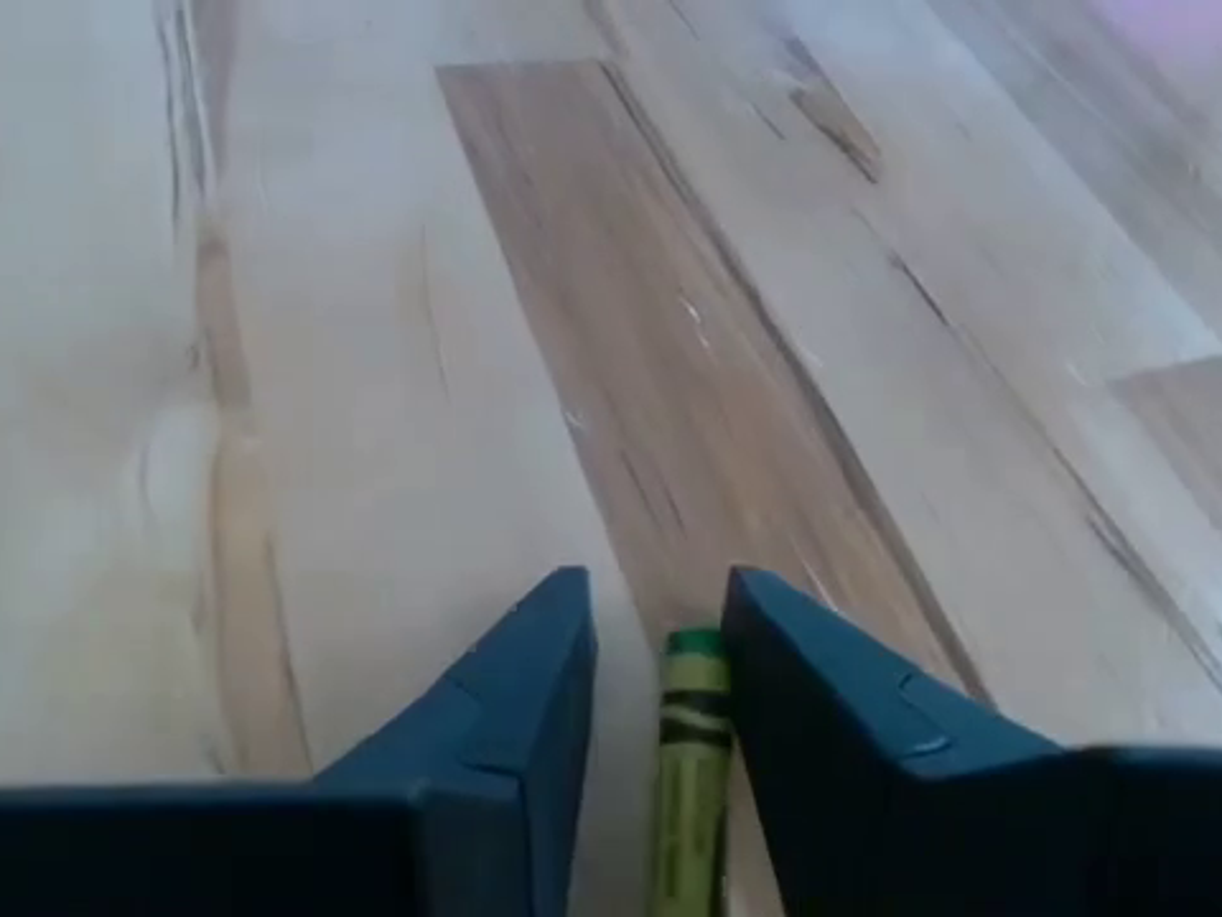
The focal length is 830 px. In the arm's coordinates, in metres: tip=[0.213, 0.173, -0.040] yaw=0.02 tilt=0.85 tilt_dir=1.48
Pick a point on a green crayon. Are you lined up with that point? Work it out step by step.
Green crayon: at (691, 762)
Going straight down, the gripper lands at: (653, 604)
Error right in the image ≈ 0.000 m
Error up in the image ≈ -0.022 m
Image right, in the arm's axes = (cos(yaw), sin(yaw)) = (cos(0.02), sin(0.02)) = (1.000, 0.020)
Image up, in the arm's axes = (-sin(yaw), cos(yaw)) = (-0.020, 1.000)
Move = error right × image right + error up × image up = 0.000 × (1.000, 0.020) + (-0.022) × (-0.020, 1.000) = (0.000, -0.022) m
Goal = tip + move = (0.213, 0.173) + (0.000, -0.022) = (0.213, 0.151) m
Distance to move = √(0.000² + (-0.022)²) = 0.022 m
Lined up (within 0.02 m)? 0.022 ≥ 0.02, so no
